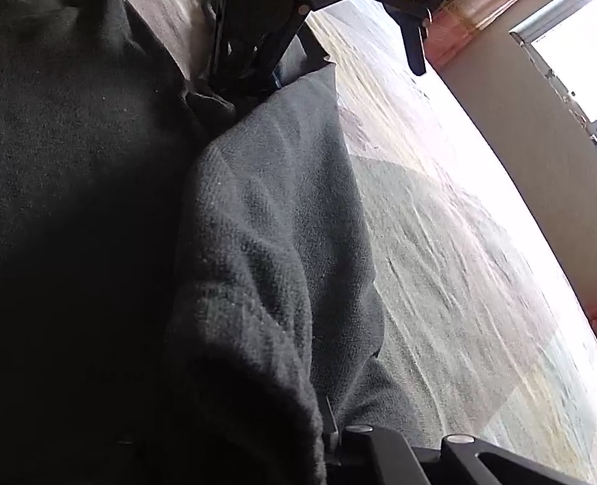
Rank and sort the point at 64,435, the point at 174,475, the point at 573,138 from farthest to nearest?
the point at 573,138, the point at 64,435, the point at 174,475

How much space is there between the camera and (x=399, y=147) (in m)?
0.491

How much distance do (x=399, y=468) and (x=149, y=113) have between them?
200 mm

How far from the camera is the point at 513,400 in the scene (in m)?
0.355

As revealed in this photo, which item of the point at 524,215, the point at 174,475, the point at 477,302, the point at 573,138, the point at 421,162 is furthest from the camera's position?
the point at 573,138

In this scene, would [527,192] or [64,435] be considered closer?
[64,435]

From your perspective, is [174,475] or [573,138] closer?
[174,475]

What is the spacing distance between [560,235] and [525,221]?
55.52 inches

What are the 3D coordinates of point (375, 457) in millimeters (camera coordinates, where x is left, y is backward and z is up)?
(-15, -80, -41)

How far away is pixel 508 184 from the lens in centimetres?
113.8

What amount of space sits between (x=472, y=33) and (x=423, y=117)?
2094mm

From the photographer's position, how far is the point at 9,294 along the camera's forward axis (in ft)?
0.392

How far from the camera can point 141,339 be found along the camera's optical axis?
0.145 m

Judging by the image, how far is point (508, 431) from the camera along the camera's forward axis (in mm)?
318

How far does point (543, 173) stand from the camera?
7.269 ft

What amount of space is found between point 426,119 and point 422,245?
1.351 feet

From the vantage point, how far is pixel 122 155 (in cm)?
18.7

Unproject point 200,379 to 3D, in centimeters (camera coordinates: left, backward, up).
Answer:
(1.8, -8.0, -2.5)

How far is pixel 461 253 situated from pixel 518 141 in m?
2.216

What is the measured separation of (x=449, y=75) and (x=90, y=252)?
2742 mm

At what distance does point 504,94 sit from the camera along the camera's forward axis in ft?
7.661

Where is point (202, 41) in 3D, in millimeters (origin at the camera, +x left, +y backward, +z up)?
(70, -313, 151)

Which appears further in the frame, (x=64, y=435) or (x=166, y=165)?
(x=166, y=165)
